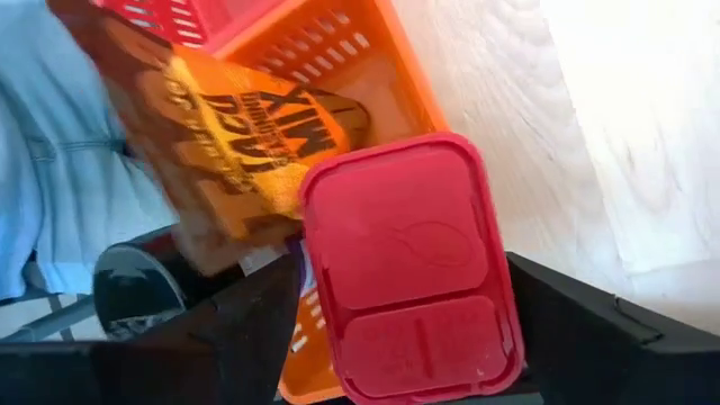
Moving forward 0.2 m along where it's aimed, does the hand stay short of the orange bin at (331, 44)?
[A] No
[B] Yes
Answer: A
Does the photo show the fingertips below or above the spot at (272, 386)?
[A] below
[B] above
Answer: B
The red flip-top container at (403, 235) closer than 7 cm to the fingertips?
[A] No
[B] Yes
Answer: B
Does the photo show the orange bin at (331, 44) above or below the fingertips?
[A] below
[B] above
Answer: B
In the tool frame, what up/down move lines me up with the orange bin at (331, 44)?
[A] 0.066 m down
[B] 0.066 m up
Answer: B
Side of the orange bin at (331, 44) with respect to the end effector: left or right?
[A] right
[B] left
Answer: B
